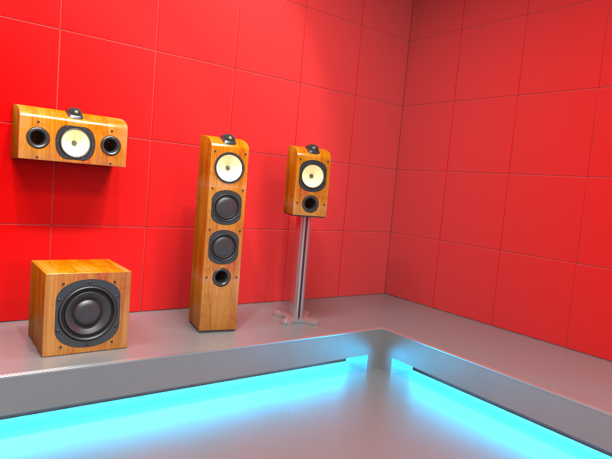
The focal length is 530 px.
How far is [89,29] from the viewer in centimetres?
277

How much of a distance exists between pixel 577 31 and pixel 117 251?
2934 millimetres

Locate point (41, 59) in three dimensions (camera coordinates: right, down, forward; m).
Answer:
(-1.32, -0.85, 2.65)

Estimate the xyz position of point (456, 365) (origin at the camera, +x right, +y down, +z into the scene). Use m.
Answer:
(0.78, 0.71, 2.76)

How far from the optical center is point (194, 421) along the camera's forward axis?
2325mm

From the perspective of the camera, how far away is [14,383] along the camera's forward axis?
203 centimetres

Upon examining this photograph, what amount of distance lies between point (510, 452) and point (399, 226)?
84.3 inches

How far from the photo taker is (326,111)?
374 centimetres

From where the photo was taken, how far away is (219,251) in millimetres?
2772

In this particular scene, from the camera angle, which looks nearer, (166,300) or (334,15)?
(166,300)

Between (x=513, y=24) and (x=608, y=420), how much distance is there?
2445 millimetres

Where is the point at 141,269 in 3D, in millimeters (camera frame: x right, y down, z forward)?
(-958, 235, 3082)

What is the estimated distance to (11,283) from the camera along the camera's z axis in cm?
269

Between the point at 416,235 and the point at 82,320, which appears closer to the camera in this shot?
the point at 82,320

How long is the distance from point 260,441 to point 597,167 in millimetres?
2336

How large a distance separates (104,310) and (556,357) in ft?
7.72

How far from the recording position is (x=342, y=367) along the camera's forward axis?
3.19m

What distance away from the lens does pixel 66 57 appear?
2719 millimetres

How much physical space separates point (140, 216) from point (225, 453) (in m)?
1.50

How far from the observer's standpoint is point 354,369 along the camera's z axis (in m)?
3.17

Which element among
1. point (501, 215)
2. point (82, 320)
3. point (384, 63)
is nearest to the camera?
point (82, 320)

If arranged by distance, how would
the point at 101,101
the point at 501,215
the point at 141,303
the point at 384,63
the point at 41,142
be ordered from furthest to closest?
the point at 384,63 → the point at 501,215 → the point at 141,303 → the point at 101,101 → the point at 41,142
